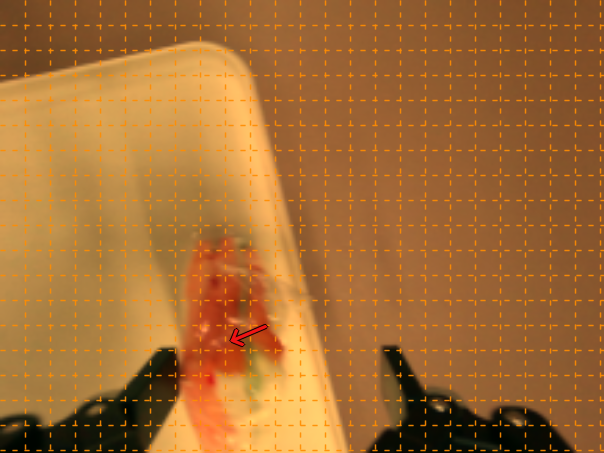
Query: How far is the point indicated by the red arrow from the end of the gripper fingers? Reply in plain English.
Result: The point indicated by the red arrow lies roughly 1.1 in from the fingertips.
